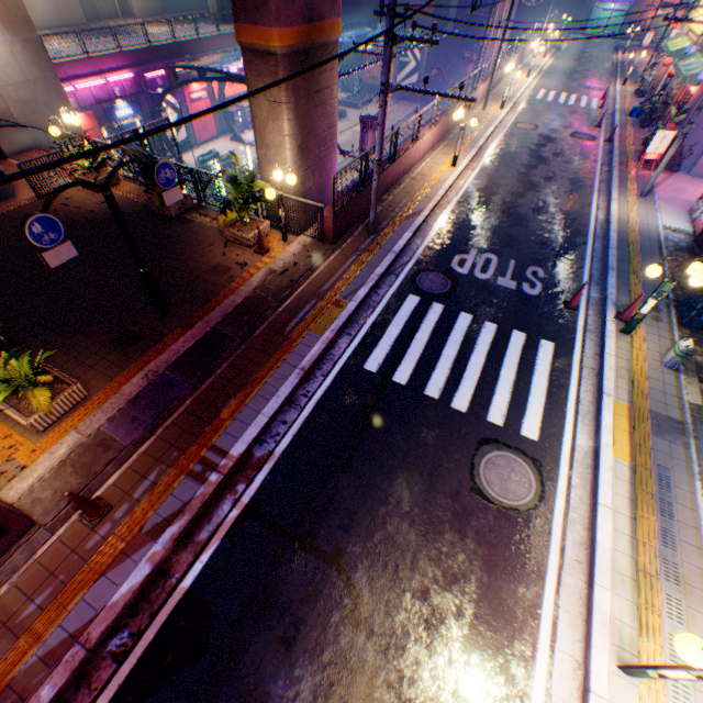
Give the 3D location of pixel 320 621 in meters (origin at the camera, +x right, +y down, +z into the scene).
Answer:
(-0.47, 4.04, 5.27)

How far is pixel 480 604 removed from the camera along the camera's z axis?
5477 mm

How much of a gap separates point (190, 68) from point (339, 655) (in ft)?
100.0

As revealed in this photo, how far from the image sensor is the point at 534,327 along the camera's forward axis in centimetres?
965

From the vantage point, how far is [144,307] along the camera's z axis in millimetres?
9039

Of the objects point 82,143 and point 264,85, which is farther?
point 82,143

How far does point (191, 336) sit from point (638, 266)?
13.7 m

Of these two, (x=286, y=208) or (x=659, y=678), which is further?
(x=286, y=208)

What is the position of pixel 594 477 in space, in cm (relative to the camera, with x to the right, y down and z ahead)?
(472, 244, 682)

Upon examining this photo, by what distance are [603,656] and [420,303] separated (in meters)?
7.84

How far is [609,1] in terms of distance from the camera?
45.8m

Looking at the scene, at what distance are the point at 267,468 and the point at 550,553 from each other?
5214mm

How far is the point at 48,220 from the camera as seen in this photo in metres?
5.87

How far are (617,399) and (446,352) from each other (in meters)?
3.87

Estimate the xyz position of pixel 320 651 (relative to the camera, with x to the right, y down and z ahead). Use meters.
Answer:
(-0.45, 4.31, 5.04)

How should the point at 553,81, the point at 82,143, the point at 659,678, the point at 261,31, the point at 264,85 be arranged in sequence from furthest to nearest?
the point at 553,81 > the point at 82,143 > the point at 264,85 > the point at 261,31 > the point at 659,678

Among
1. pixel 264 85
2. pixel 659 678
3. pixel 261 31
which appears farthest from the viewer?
pixel 264 85

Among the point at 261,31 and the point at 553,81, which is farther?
the point at 553,81

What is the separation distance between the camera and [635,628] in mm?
5184

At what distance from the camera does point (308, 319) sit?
9227 millimetres

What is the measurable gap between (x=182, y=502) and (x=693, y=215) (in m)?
19.2

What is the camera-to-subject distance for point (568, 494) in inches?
262

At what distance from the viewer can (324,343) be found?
342 inches
